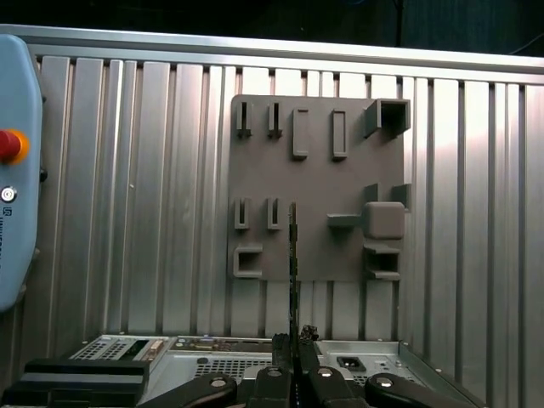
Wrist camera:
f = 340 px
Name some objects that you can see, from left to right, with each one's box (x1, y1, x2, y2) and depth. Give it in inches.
black plastic part: [2, 360, 149, 408], 9.4 in
gray plastic fixture board: [228, 95, 411, 281], 15.6 in
gray plastic block: [233, 243, 263, 279], 14.5 in
gray plastic block: [233, 101, 252, 138], 14.9 in
gray plastic block: [235, 198, 251, 230], 14.8 in
black plastic part: [246, 367, 295, 408], 4.0 in
gray plastic block: [267, 198, 286, 230], 14.9 in
gray plastic block: [269, 102, 283, 139], 15.1 in
gray plastic block: [292, 108, 311, 160], 15.3 in
black plastic part: [308, 367, 369, 408], 3.9 in
gray plastic block: [327, 214, 361, 229], 12.9 in
gray plastic block: [332, 110, 348, 161], 15.4 in
gray plastic block: [362, 201, 405, 240], 10.1 in
gray plastic block: [363, 243, 400, 280], 14.9 in
gray plastic block: [364, 99, 411, 139], 15.6 in
gray plastic block: [391, 184, 411, 210], 14.7 in

